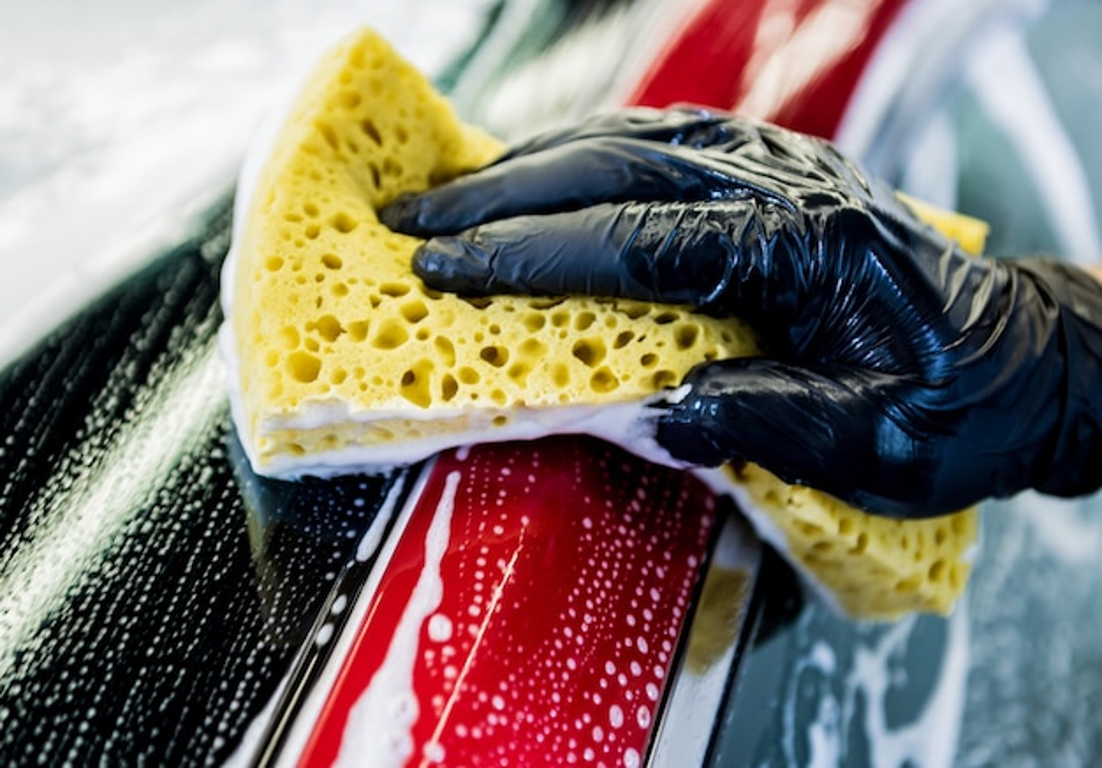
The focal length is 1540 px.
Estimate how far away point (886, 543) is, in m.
0.37
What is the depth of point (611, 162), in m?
0.36
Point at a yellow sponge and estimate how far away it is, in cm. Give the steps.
Position in the image: (476, 358)
Opposite edges: (238, 210), (956, 596)
Size in pixels = sqrt((956 - 238)**2 + (596 - 210)**2) = 815 px
Actual size ~ 18.5 cm
Depth = focal length * actual size / size in pixels = 1540 * 18.5 / 815 = 35.0 cm
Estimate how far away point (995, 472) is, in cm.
36.5
